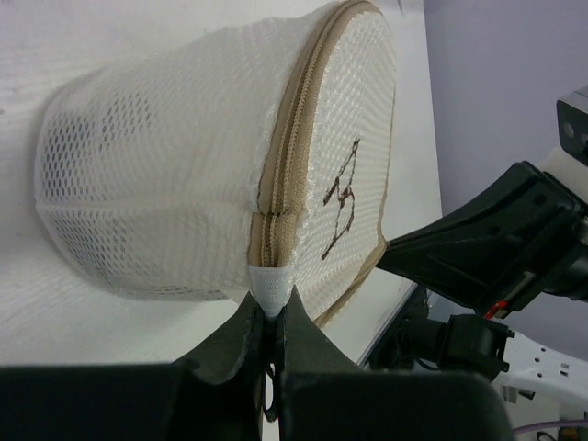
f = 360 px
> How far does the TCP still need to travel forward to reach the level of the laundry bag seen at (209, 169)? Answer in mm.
Close to 13 millimetres.
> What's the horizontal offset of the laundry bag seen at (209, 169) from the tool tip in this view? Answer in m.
Estimate: 0.022 metres to the left.
